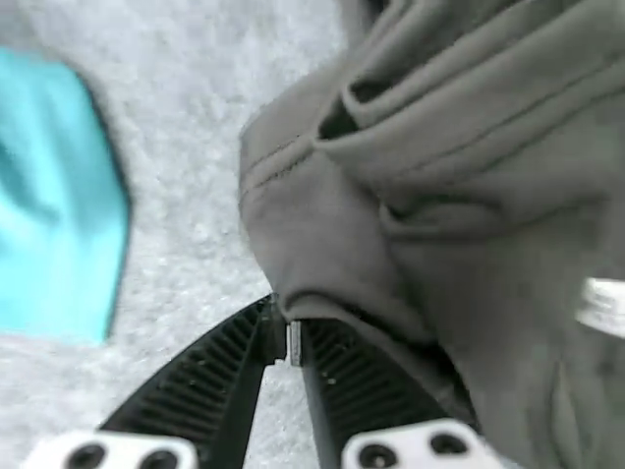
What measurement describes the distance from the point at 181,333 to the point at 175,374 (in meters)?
0.070

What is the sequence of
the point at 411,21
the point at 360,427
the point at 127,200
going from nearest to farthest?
the point at 360,427 < the point at 411,21 < the point at 127,200

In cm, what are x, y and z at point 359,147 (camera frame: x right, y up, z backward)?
(1.3, 2.3, -12.1)

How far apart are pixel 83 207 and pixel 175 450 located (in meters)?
0.081

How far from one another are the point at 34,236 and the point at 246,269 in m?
0.063

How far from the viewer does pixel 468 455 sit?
72 mm

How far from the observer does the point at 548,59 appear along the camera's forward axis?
112mm

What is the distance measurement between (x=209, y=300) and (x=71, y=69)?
0.082m

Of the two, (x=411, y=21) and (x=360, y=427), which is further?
(x=411, y=21)

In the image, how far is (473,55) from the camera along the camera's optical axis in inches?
4.44

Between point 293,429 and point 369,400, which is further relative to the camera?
point 293,429

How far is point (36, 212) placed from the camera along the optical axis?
0.396 feet

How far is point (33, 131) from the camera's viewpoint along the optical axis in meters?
0.117

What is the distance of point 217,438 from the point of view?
0.079m

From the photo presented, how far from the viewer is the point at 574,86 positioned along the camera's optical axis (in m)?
0.117

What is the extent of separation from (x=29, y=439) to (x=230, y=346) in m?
0.133

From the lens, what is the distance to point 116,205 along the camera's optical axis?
0.441ft

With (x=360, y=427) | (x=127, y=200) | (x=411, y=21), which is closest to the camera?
(x=360, y=427)

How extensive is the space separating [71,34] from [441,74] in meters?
0.100

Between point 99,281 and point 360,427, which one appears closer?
point 360,427

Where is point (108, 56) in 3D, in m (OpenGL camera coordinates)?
(-0.057, 0.049, -0.124)

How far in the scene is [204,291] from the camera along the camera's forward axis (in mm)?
154

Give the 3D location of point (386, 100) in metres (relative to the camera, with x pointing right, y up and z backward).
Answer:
(0.019, 0.035, -0.117)
